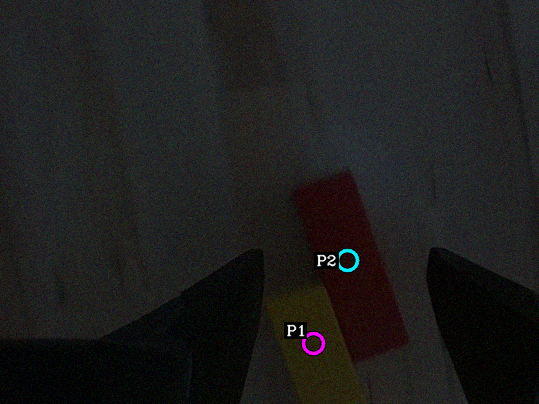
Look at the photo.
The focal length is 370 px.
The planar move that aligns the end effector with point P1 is 0.4 in to the left and 1.8 in down.
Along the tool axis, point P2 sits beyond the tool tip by 1.3 in.
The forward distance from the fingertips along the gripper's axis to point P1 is 0.7 in.
